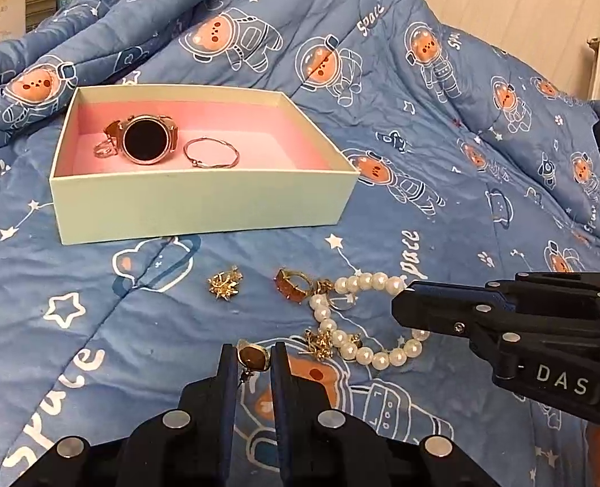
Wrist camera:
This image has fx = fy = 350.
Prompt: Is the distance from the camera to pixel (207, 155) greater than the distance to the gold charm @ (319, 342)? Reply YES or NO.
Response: YES

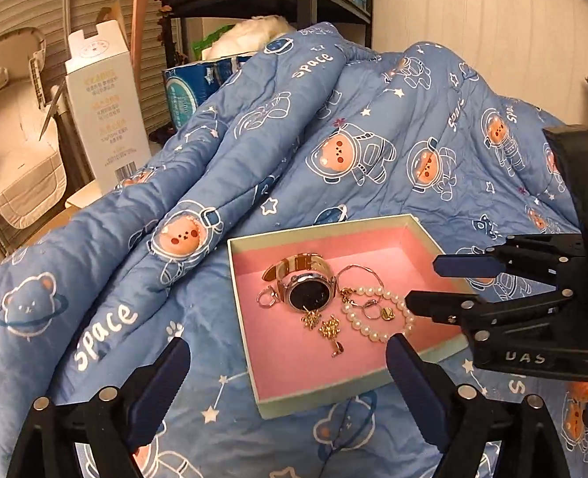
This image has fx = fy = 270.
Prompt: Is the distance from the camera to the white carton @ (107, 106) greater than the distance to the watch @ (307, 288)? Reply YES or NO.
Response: YES

